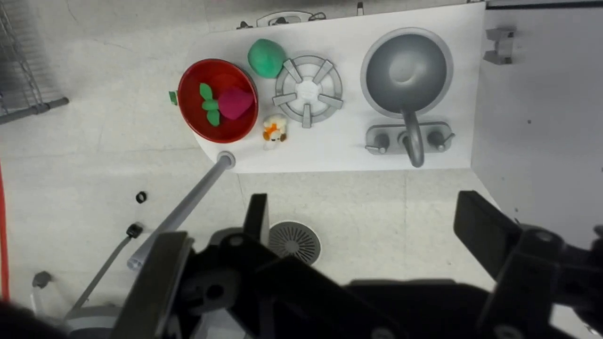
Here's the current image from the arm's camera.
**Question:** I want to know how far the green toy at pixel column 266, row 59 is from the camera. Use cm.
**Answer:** 62.1 cm

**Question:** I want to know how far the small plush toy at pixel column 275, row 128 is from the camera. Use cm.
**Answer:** 69.9 cm

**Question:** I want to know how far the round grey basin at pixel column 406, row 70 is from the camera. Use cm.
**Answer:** 63.8 cm

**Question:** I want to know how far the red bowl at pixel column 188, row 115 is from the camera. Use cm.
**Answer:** 67.9 cm

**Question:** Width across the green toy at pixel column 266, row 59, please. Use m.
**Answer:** 0.067 m

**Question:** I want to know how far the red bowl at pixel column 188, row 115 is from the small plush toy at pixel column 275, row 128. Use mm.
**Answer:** 173 mm

